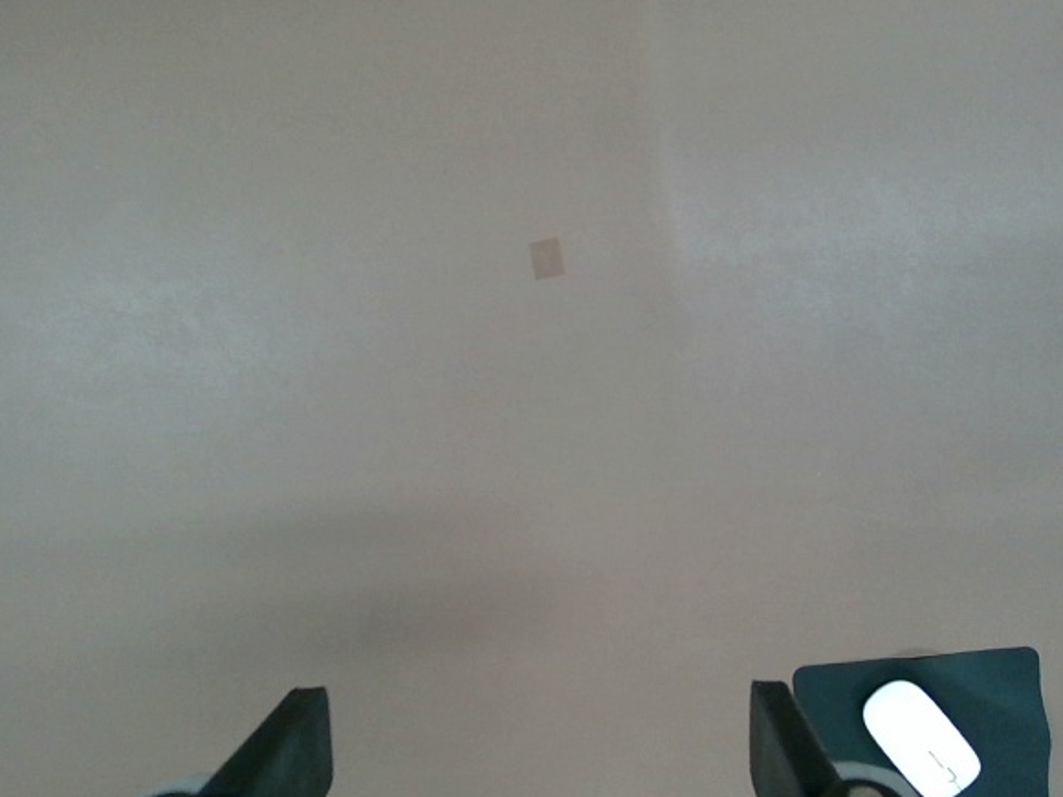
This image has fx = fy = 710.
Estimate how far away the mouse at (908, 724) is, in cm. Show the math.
True span ≈ 10.9 cm
Endpoints: (880, 689), (961, 791)
Span in pixels = √((961 - 880)² + (791 - 689)²) = 130 px
Depth = focal length · true span / span in pixels = 710 · 10.9 / 130 = 59.5 cm
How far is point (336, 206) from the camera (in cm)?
56.7
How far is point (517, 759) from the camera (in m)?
0.602
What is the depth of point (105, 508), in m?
0.590
